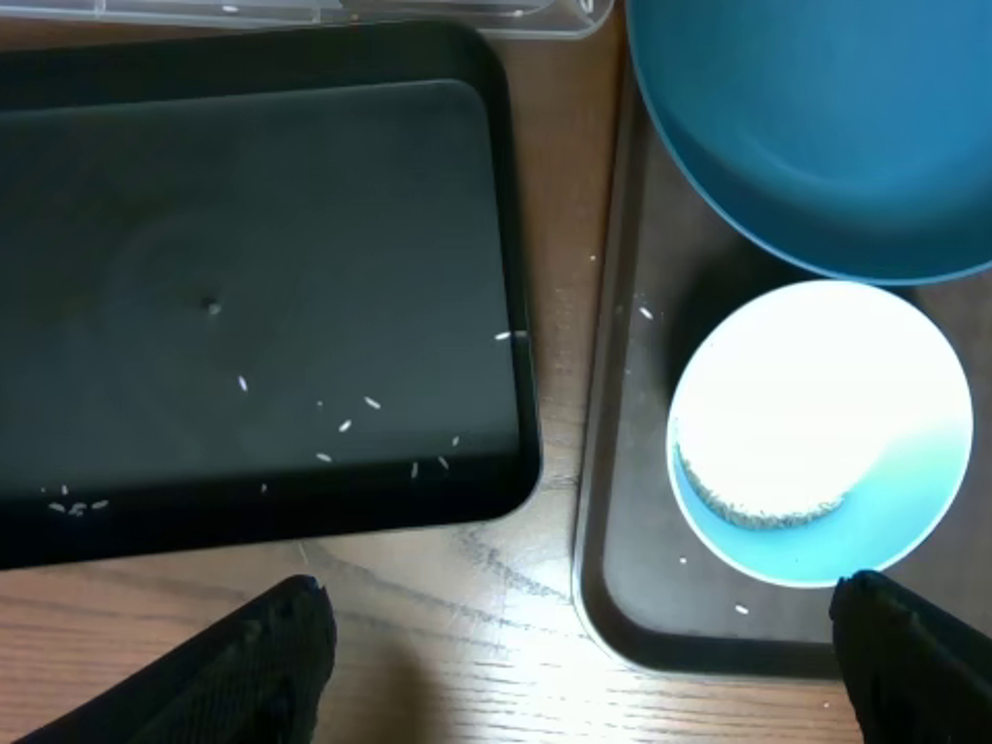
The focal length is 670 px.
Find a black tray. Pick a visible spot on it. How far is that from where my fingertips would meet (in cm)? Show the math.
Where the fingertips would meet: pixel (570, 611), depth ≈ 9.5 cm
Black tray: pixel (215, 249), depth ≈ 28.1 cm
Ahead = object depth - fingertip depth = 28.1 - 9.5 = 18.6 cm
Right of the fingertips ≈ -15.1 cm
Down from the fingertips ≈ -8.6 cm
Straight-line distance = √(ahead² + right² + down²) = √(18.6² + (-15.1)² + (-8.6)²) = 25.5 cm
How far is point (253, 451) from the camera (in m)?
0.293
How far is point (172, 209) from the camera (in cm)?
27.7
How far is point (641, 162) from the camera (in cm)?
28.2
